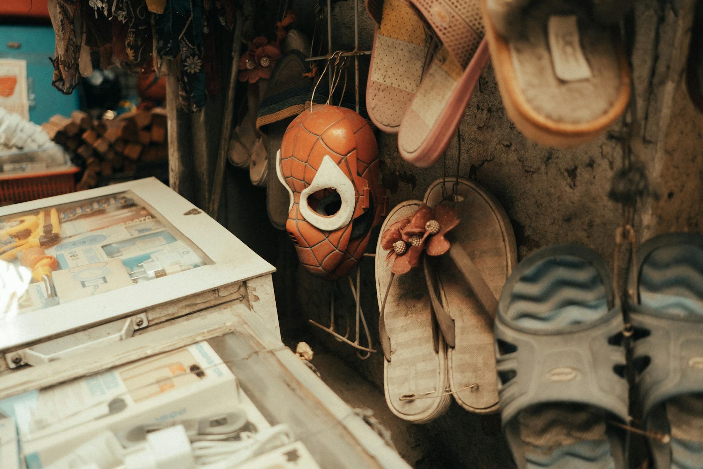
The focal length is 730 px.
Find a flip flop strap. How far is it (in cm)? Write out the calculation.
Position in the image: (561, 368)
Edges: (498, 369), (623, 366)
Size in the image = √((623 − 498)² + (369 − 366)²) = 125 px
Physical size ≈ 10.5 cm
Depth = focal length × physical size ÷ size in the image = 730 × 10.5 ÷ 125 = 61.3 cm
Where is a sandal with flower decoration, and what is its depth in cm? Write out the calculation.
Position in the image: (471, 287)
Edges: (467, 180), (475, 412)
Size in the image = √((475 − 467)² + (412 − 180)²) = 232 px
Physical size ≈ 25.4 cm
Depth = focal length × physical size ÷ size in the image = 730 × 25.4 ÷ 232 = 79.9 cm
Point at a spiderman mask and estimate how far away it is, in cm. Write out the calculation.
Position in the image: (331, 188)
Edges: (325, 104), (334, 277)
Size in the image = √((334 − 325)² + (277 − 104)²) = 173 px
Physical size ≈ 21.7 cm
Depth = focal length × physical size ÷ size in the image = 730 × 21.7 ÷ 173 = 91.6 cm
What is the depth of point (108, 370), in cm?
70.2
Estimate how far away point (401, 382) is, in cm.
81.3
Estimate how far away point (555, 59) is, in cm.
56.8
